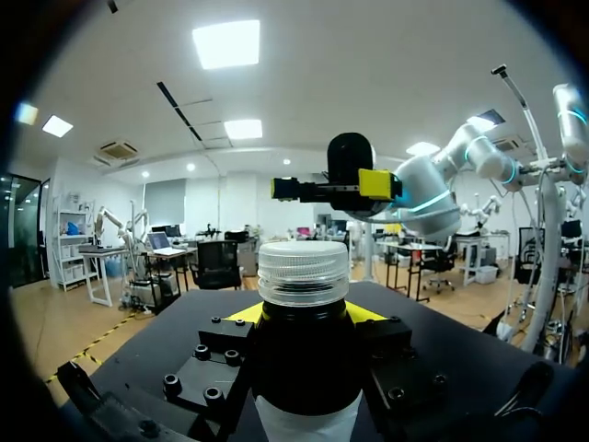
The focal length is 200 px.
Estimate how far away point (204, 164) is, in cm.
362.6
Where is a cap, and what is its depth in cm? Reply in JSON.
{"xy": [305, 273], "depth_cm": 8.3}
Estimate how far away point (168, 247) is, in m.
2.011
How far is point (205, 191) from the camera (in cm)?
425.8
